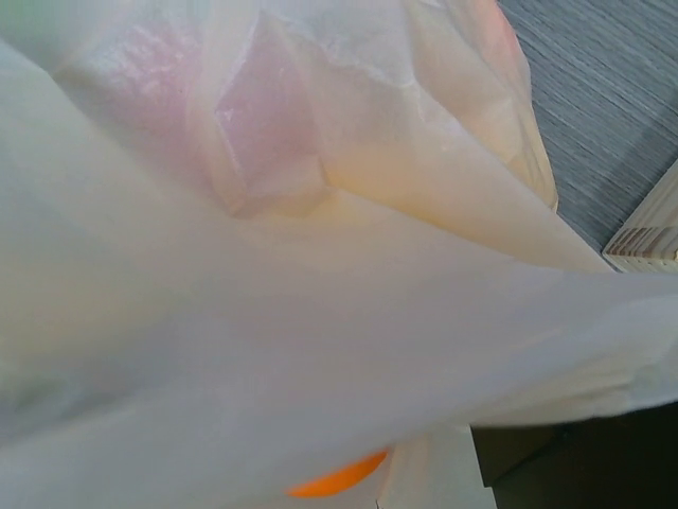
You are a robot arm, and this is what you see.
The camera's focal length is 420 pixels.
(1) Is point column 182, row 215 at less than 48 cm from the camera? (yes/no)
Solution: Yes.
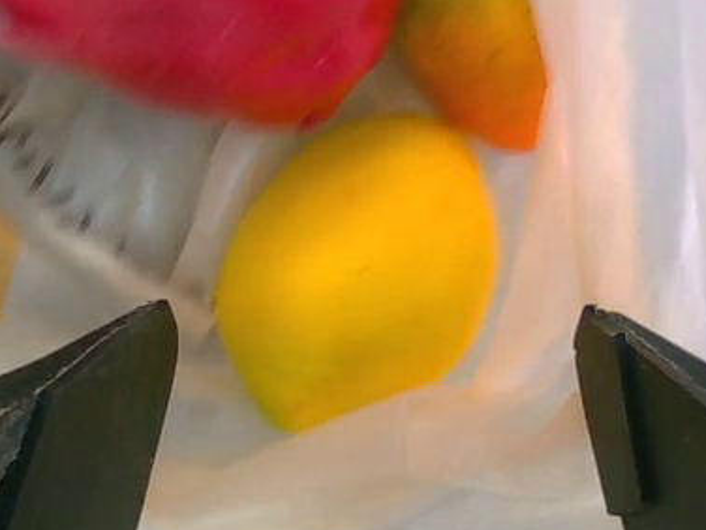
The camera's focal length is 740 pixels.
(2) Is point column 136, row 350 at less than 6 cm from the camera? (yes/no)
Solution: No.
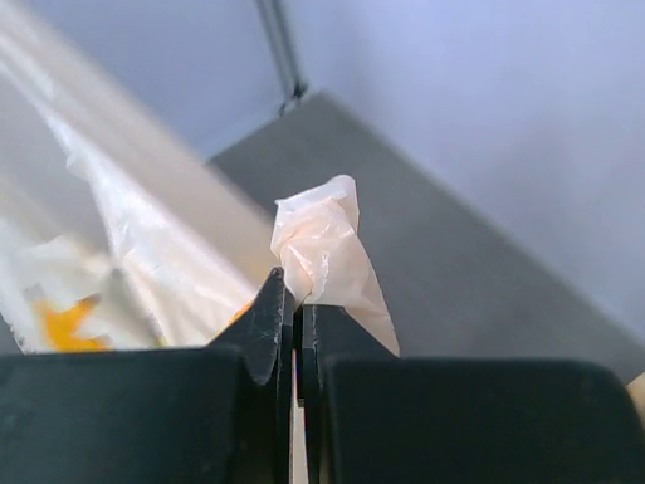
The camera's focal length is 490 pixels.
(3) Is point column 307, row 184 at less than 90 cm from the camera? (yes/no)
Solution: Yes.
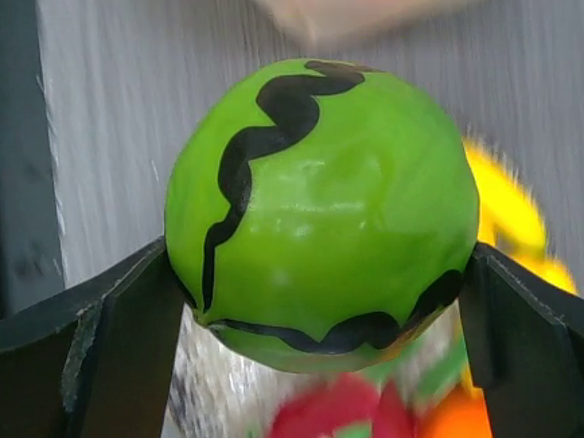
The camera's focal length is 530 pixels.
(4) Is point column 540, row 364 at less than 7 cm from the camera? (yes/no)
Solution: No.
